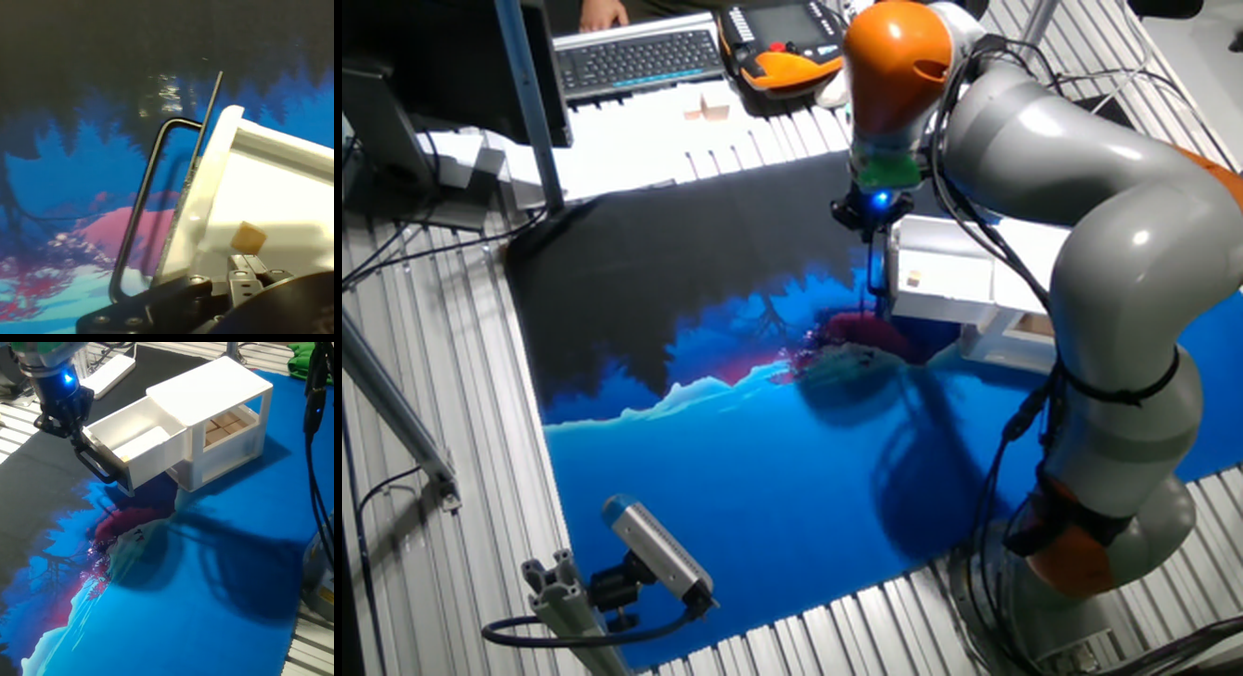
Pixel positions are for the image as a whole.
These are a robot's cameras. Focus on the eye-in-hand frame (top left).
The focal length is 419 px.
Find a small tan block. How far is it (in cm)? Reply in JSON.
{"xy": [248, 238], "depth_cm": 31.1}
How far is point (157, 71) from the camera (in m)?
0.424
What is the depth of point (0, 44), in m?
0.424
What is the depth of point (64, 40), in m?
0.423
